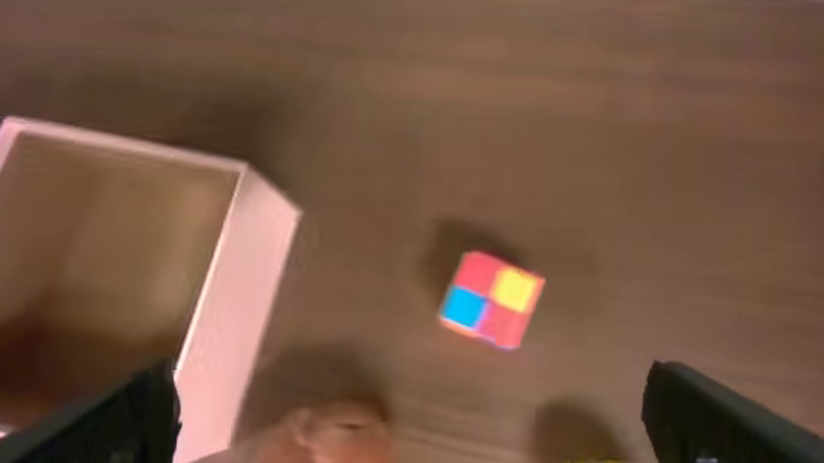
1. If I want the fingers aimed exactly at the brown toy at (x=326, y=445), how do I shift them without going forward, in cm?
Jog 5.4 cm to the left and 18.2 cm down.
2. Relative to the hand, does the colour cube at (x=491, y=296) fall on the left or right?
Right, judging by the image.
3. Along the approach direction, how far is the brown toy at (x=326, y=445) past the fingertips, in cm?
13.6 cm in the pointing direction.
4. Along the line the hand is pointing, how far ahead of the fingertips does the colour cube at (x=491, y=296) lie, in cm?
19.6 cm forward.
